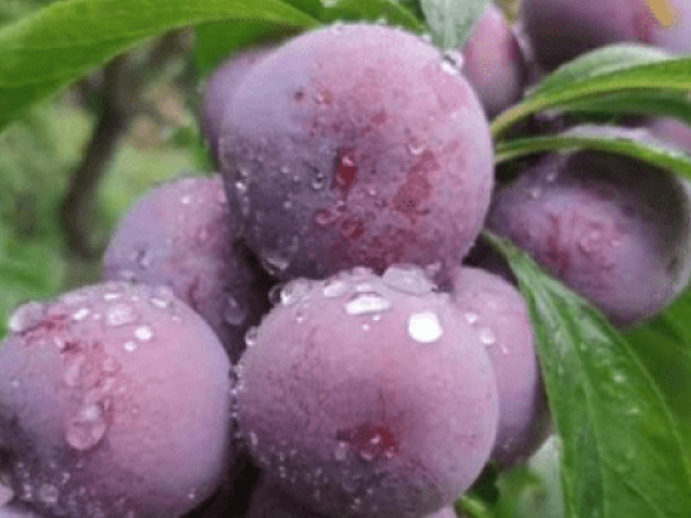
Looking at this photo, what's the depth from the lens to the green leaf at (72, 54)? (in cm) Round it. 31
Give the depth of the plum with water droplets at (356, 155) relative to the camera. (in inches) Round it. 10
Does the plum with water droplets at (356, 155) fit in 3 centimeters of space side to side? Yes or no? no
